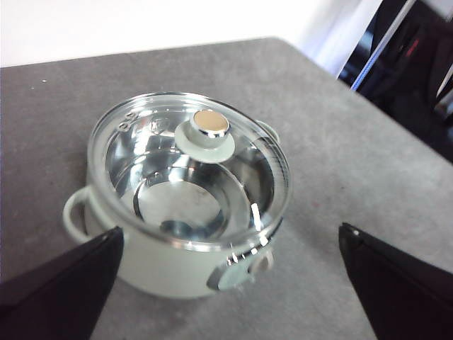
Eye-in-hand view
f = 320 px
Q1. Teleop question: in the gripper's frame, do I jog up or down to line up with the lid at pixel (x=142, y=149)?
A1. down

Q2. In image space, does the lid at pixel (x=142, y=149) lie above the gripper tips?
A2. yes

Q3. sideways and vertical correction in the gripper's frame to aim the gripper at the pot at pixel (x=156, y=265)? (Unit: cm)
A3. 7.6 centimeters to the left and 13.5 centimeters down

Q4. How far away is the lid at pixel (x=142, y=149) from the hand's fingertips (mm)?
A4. around 322 millimeters

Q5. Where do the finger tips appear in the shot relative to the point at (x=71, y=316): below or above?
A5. above

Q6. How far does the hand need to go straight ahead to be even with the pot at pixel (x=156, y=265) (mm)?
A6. around 159 millimeters

